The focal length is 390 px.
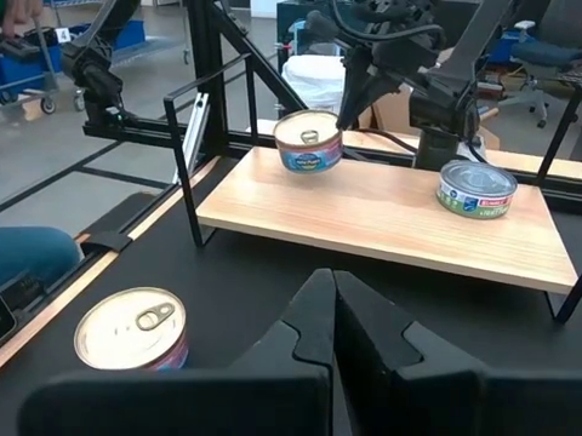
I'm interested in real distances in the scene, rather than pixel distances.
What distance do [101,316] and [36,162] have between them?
105.86 inches

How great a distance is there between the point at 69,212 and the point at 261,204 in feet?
6.344

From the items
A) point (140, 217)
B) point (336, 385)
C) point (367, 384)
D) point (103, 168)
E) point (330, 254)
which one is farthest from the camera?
point (103, 168)

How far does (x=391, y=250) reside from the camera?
397 mm

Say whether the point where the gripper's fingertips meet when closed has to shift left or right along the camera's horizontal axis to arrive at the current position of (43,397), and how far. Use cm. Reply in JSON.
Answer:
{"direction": "left", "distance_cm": 3.4}

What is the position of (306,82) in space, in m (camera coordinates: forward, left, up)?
(2.125, -0.083, 0.727)

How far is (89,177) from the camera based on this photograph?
2.370 metres

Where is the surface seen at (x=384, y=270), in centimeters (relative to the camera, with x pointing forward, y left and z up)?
(44.2, -10.6, -5.9)

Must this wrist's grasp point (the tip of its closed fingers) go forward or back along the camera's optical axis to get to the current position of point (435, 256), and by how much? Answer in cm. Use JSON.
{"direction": "forward", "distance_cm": 28.0}

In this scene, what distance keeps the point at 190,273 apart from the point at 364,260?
197 mm

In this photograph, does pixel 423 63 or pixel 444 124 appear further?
pixel 444 124

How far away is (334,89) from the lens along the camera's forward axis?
81.97 inches

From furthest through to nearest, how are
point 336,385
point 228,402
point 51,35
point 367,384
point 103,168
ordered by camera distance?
point 51,35 → point 103,168 → point 336,385 → point 367,384 → point 228,402

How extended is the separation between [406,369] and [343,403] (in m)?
0.284

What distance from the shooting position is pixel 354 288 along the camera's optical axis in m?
0.091

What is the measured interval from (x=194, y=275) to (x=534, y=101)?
374.8 centimetres

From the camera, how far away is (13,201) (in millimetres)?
2123

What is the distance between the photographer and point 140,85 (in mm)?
3587

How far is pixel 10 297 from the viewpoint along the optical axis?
365mm

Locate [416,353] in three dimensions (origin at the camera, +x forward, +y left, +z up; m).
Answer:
(0.062, -0.020, -0.022)

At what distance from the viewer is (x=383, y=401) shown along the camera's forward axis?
0.207 feet

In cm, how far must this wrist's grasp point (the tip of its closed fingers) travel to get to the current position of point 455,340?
30.3

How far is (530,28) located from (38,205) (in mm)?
3703

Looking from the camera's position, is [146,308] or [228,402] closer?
[228,402]

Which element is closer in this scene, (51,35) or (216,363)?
(216,363)

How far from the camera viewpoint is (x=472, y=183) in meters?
0.446

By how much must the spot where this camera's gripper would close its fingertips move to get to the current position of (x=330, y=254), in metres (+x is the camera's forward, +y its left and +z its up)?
(0.356, -0.034, -0.024)
